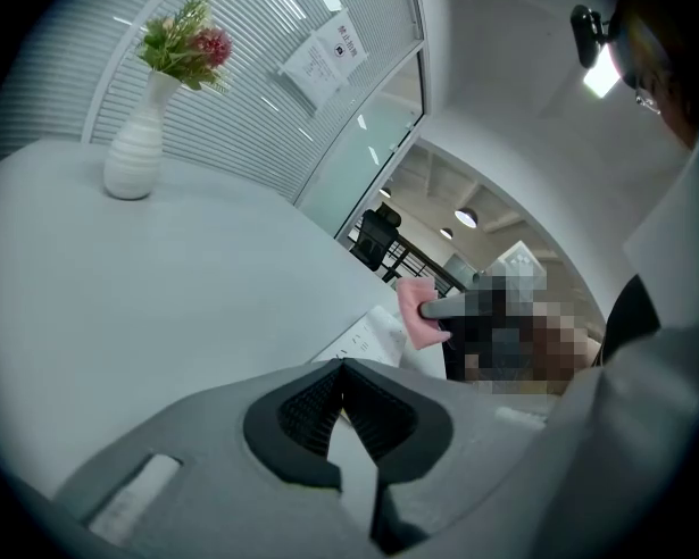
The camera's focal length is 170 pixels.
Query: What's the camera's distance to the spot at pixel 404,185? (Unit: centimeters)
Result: 379.4 centimetres.
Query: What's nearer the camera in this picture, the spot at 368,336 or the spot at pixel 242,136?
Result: The spot at 368,336.
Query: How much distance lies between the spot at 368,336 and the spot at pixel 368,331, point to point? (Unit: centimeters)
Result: 1.4 centimetres.
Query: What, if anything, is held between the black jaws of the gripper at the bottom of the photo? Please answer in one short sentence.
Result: The gripper does not appear to be holding anything.
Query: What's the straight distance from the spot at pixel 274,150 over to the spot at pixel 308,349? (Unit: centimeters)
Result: 95.4 centimetres.
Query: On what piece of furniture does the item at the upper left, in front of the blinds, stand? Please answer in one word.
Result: Table
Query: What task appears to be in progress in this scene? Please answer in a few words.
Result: Possibly wiping or tidying a table.
